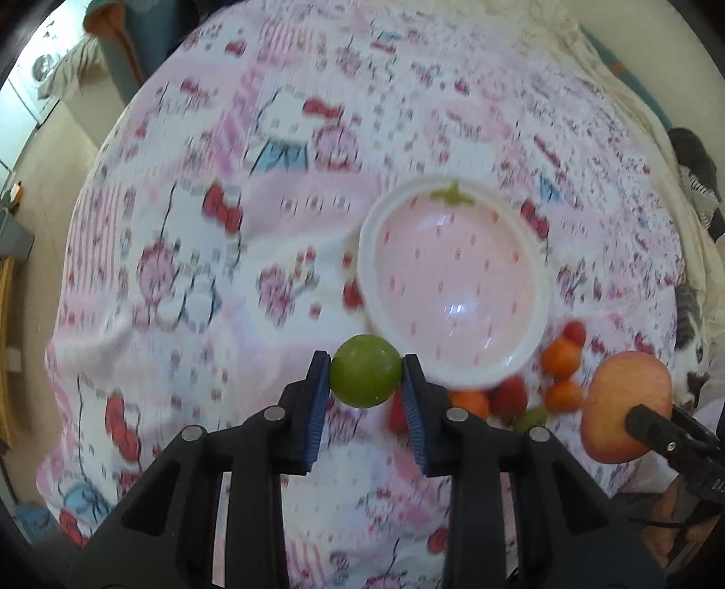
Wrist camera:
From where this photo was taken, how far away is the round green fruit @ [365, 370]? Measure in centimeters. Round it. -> 11 cm
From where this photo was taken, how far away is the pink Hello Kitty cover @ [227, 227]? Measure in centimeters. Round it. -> 21 cm
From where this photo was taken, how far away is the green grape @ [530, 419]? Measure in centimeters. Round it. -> 20 cm
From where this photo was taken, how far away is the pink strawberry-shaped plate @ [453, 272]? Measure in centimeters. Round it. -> 25 cm
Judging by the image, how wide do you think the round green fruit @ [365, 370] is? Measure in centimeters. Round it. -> 3 cm
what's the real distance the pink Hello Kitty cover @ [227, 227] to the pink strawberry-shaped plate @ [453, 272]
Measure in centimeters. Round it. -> 21 cm
